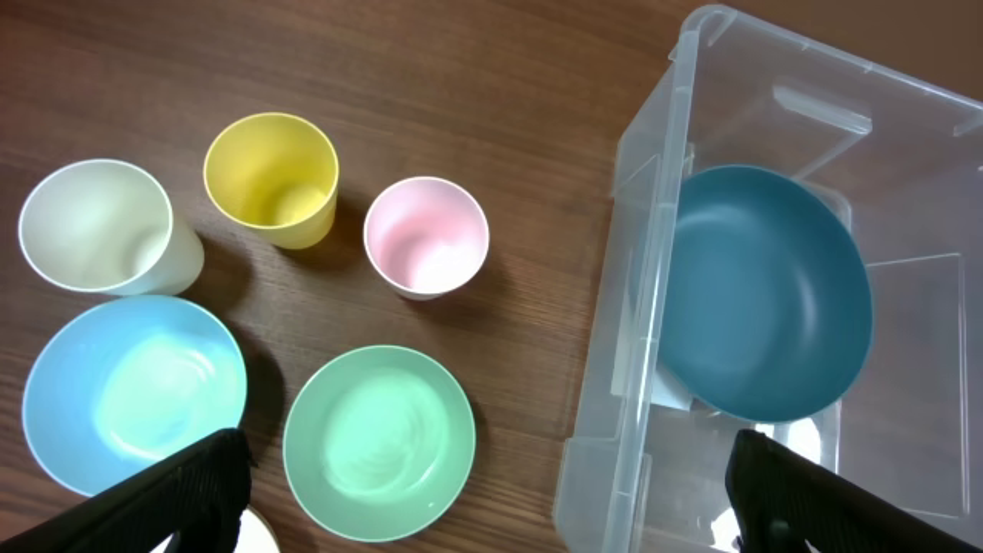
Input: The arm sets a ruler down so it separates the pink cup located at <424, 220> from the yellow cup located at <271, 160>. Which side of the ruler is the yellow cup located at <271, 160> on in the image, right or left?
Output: left
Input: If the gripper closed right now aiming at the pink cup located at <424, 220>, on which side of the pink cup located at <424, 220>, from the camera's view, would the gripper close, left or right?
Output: right
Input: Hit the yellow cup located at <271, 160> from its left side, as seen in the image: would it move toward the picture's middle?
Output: yes
